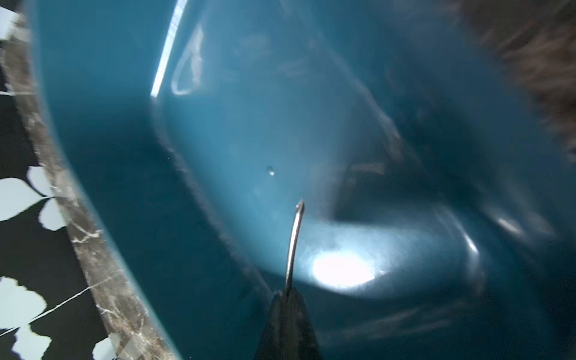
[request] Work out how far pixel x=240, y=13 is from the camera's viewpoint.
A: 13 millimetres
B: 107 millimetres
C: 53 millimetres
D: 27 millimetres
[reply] B: 107 millimetres
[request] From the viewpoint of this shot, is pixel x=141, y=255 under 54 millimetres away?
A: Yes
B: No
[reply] B: No
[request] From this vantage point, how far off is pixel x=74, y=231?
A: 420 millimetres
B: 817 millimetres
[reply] A: 420 millimetres
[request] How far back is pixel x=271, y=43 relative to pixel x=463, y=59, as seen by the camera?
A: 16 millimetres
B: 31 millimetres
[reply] B: 31 millimetres
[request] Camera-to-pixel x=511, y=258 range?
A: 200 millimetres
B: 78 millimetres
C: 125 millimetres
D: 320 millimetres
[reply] B: 78 millimetres
